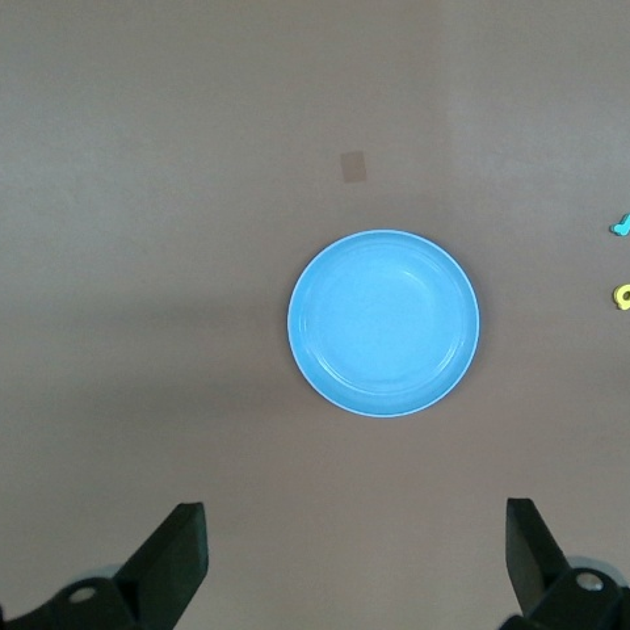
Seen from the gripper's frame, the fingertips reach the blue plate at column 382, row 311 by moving 0.000 metres to the right, 0.038 metres up and 0.384 metres forward.
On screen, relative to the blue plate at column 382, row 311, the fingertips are lower.
